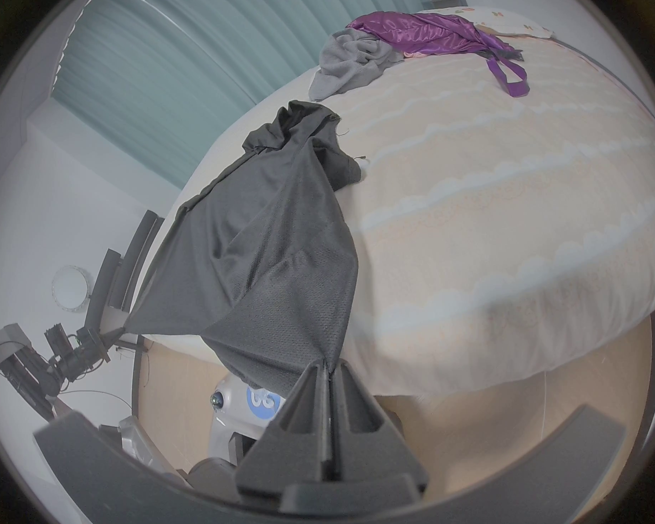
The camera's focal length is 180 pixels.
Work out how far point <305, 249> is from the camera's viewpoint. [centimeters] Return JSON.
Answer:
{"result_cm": 14.0}
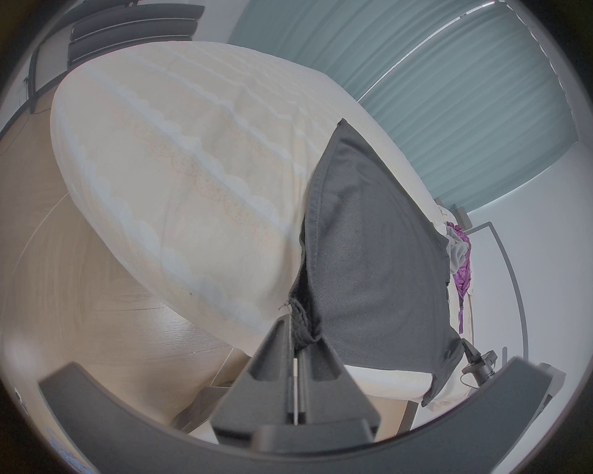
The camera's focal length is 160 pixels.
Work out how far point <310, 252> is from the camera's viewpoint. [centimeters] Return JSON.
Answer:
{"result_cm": 13.5}
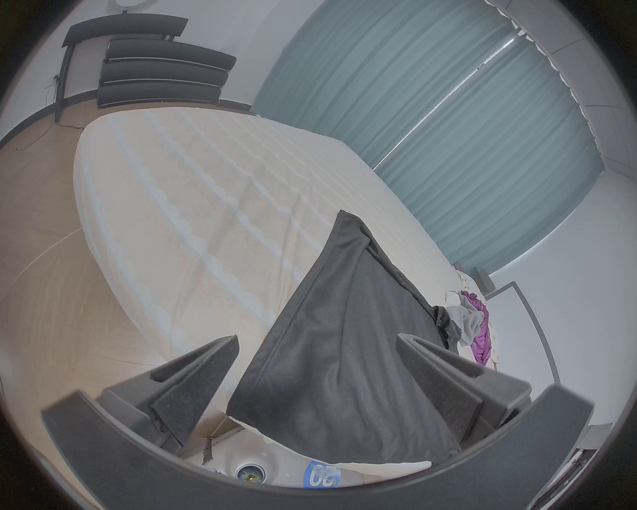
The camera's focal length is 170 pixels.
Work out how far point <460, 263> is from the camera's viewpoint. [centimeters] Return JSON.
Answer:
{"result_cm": 157.0}
